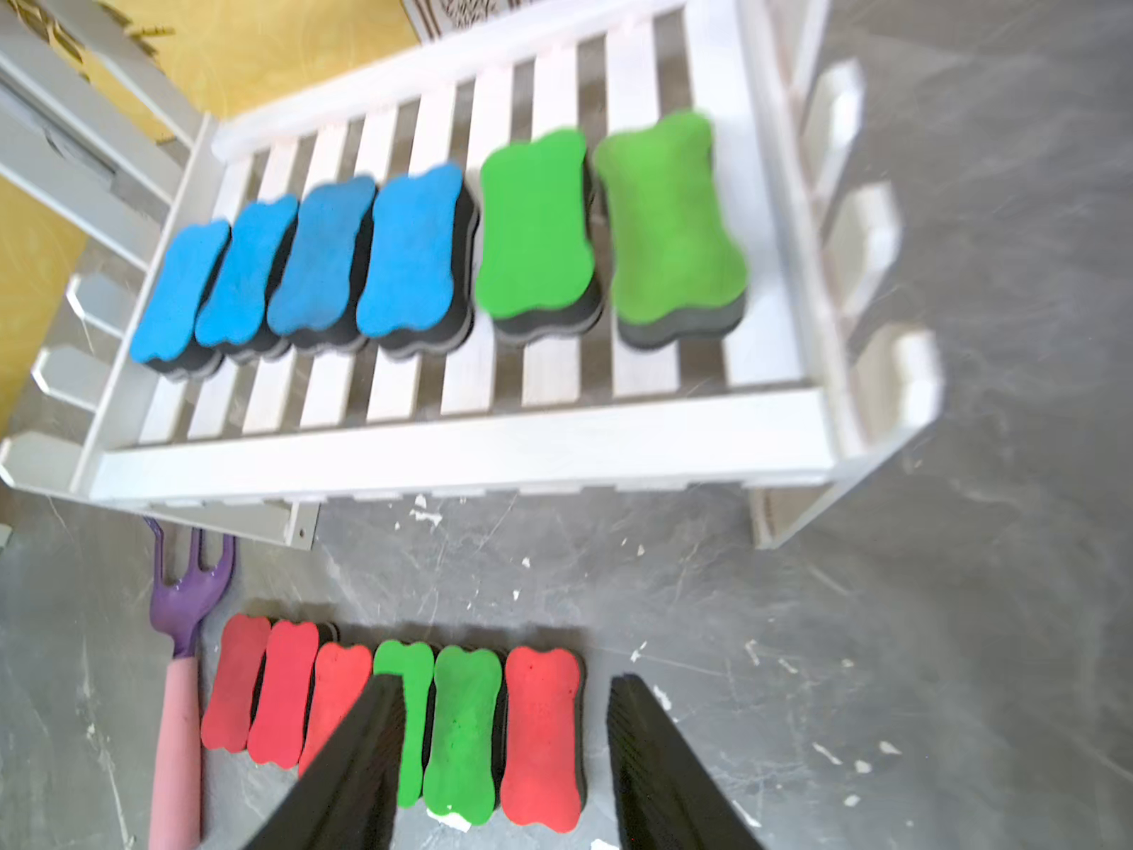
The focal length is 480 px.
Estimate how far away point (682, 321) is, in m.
0.14
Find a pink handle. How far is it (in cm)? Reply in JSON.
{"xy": [183, 798], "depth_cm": 28.5}
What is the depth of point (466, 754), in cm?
24.0
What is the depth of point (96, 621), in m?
0.38
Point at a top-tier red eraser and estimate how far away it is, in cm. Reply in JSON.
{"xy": [542, 780], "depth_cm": 22.5}
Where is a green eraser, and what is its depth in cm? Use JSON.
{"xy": [678, 287], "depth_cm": 13.6}
